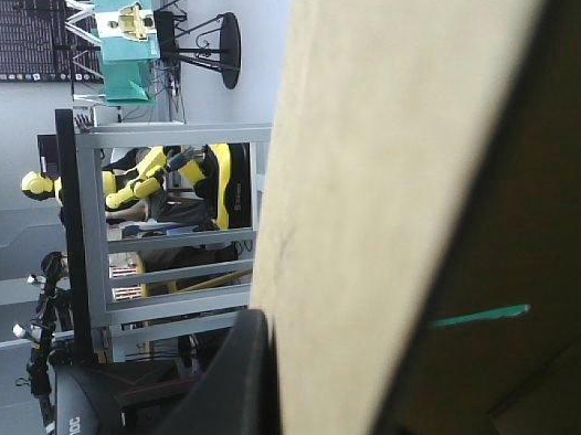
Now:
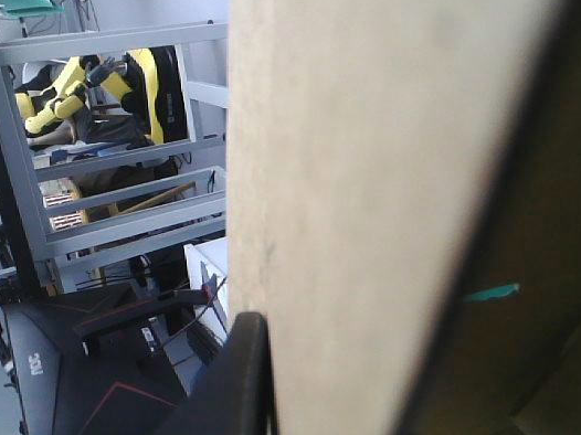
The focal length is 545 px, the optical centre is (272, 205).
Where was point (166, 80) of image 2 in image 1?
[238, 171]
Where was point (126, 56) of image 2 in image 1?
[205, 147]
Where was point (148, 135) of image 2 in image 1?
[214, 220]
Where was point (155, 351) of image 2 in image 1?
hidden
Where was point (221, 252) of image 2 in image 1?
hidden
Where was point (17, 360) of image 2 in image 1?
[58, 421]
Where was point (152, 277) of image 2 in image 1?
[198, 359]
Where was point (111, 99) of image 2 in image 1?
[185, 184]
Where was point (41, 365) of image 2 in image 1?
[80, 430]
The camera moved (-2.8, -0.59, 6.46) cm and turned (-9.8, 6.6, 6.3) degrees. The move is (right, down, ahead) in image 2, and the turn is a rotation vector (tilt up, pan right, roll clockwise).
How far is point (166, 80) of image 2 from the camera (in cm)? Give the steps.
Match in image 1: (238, 171)
Lens distortion: small
Corrected for the turn = (238, 171) rotated by (9.8, -6.6, -6.3) degrees = (164, 82)
Parallax in x = 164 − 166 = -2 px, too small to triangulate
Depth ≈ 303.2 cm
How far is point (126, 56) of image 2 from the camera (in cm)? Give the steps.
Match in image 1: (205, 147)
Lens distortion: small
Corrected for the turn = (205, 147) rotated by (9.8, -6.6, -6.3) degrees = (125, 60)
Parallax in y = 60 − 56 = 4 px, too small to triangulate
Depth ≈ 334.6 cm
